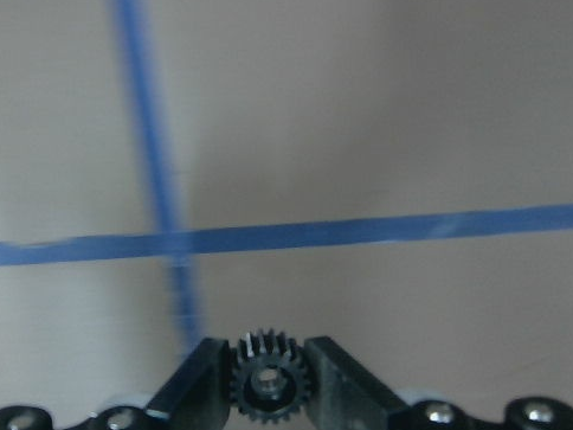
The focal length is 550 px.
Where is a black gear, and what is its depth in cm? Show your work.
Location: (270, 385)
Opposite edges: (271, 329), (271, 421)
Apparent size = 421 - 329 = 92 px
Actual size ~ 2.3 cm
Depth = focal length * actual size / apparent size = 550 * 2.3 / 92 = 13.8 cm
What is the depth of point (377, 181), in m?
0.20
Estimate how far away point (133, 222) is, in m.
0.21
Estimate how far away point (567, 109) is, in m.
0.20
